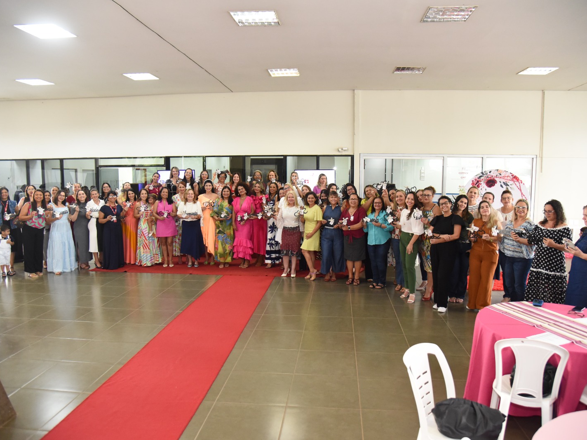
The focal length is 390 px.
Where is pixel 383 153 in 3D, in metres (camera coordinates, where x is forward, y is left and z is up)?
(9.26, -2.15, 1.57)

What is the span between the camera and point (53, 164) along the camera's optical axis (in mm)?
10117

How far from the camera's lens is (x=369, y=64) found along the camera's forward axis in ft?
23.6

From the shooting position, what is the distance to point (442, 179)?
930cm

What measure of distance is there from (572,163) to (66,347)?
34.7ft

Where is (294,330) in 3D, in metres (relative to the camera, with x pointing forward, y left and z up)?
(4.54, -0.01, -1.29)

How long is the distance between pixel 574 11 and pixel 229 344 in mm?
5917

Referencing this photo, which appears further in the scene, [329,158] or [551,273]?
[329,158]

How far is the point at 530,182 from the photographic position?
920 centimetres

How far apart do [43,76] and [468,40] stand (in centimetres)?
804

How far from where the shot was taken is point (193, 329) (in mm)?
4555

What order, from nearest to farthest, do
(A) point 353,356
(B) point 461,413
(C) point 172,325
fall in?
1. (B) point 461,413
2. (A) point 353,356
3. (C) point 172,325

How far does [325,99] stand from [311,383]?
7301 mm

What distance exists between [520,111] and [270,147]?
5.89 metres

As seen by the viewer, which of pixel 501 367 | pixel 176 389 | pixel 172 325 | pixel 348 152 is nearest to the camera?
pixel 501 367

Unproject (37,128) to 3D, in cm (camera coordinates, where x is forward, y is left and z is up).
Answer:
(1008, 666, 238)

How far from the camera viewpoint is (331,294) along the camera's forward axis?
595cm

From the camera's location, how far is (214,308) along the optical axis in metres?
5.28

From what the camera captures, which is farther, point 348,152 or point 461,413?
point 348,152

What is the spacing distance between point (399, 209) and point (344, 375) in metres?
3.18

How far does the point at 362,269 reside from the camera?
24.2ft

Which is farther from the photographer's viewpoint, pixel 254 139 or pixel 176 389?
pixel 254 139

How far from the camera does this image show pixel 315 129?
367 inches
